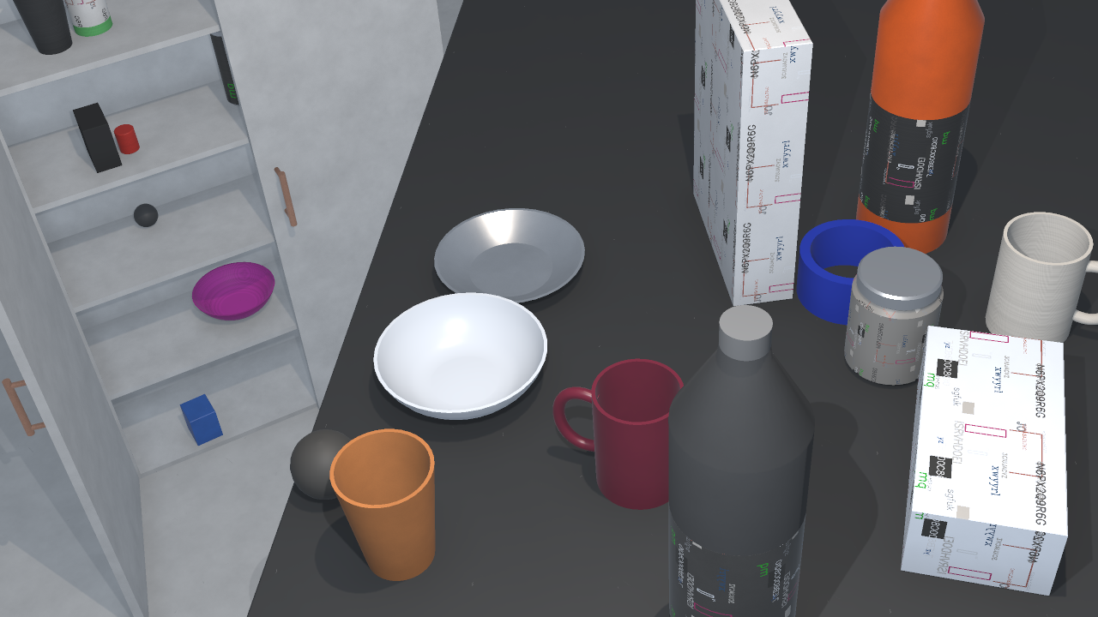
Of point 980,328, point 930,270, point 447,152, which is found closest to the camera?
point 930,270

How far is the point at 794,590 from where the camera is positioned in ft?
2.866

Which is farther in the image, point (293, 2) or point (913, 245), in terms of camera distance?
point (293, 2)

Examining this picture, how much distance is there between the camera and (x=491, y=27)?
1.632m

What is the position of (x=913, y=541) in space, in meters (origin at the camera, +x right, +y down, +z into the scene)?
(0.266, 0.170, 0.959)

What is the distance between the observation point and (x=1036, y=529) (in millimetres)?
918

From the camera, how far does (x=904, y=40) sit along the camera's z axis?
111.3cm

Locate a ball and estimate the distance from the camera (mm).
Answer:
[316,462], 1035 mm

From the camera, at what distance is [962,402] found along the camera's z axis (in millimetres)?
1013

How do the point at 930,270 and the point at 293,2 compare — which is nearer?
the point at 930,270

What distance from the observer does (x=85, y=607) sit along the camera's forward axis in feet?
7.021

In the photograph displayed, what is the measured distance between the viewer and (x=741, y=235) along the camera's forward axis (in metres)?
1.161

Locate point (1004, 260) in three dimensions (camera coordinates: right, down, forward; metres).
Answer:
(0.388, -0.041, 1.119)

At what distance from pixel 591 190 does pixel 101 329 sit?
1.295m

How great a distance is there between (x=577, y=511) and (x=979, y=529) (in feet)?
1.002

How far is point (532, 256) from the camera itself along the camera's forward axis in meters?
1.284

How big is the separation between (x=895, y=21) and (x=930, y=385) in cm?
31.8

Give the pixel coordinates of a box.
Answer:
(751,140)

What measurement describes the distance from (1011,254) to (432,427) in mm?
512
